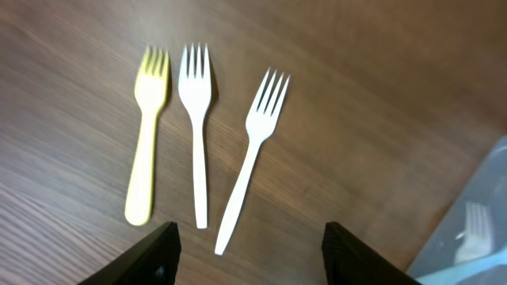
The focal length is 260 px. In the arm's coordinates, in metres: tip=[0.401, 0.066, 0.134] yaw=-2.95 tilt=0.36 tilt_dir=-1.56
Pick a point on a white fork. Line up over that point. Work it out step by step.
White fork: at (266, 105)
Going straight down, the gripper lands at: (242, 163)
Error right in the picture ≈ 0.022 m
Error up in the picture ≈ 0.054 m
Picture right, in the arm's axes = (cos(yaw), sin(yaw)) = (cos(-2.95), sin(-2.95)) = (-0.982, -0.190)
Picture up, in the arm's axes = (-sin(yaw), cos(yaw)) = (0.190, -0.982)
Move = error right · picture right + error up · picture up = 0.022 · (-0.982, -0.190) + 0.054 · (0.190, -0.982) = (-0.011, -0.057) m
New position = tip + move = (0.401, 0.066) + (-0.011, -0.057) = (0.390, 0.009) m
Distance to move = √((-0.011)² + (-0.057)²) = 0.058 m
Lined up before moving (within 0.02 m)? 0.058 ≥ 0.02, so no
